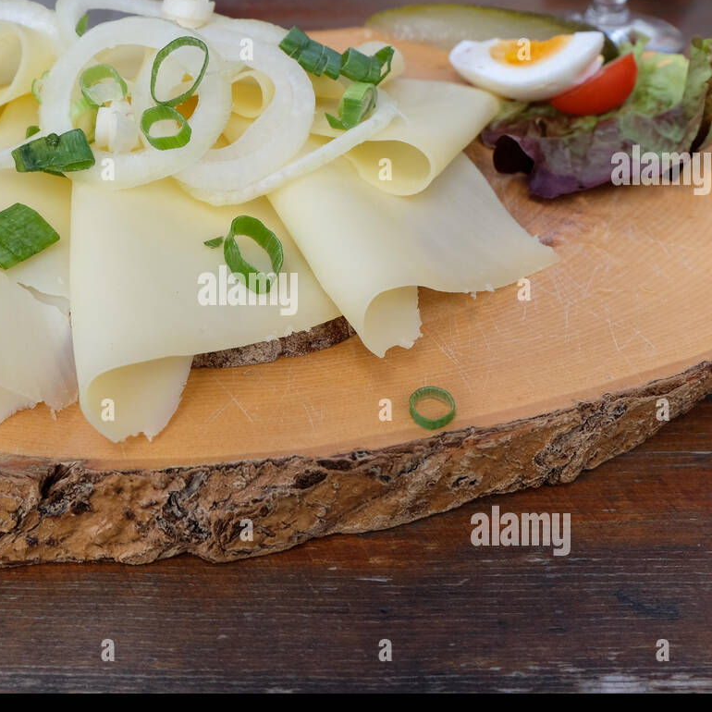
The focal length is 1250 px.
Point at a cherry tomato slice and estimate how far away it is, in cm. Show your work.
Pixel: (600, 89)
Edge pixels: (560, 111), (635, 68)
Size in pixels = √((635 - 560)² + (111 - 68)²) = 86 px
Actual size ≈ 3.1 cm
Depth = focal length · actual size / size in pixels = 1250 · 3.1 / 86 = 45.1 cm
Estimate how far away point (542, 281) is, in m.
0.403
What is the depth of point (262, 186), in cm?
39.5
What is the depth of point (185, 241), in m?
0.386
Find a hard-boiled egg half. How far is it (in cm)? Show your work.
Pixel: (529, 64)
Edge pixels: (455, 67), (601, 59)
Size in pixels = √((601 - 455)² + (67 - 59)²) = 146 px
Actual size ≈ 5.5 cm
Depth = focal length · actual size / size in pixels = 1250 · 5.5 / 146 = 47.1 cm
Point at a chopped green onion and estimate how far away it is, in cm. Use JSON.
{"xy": [8, 236], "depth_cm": 38.5}
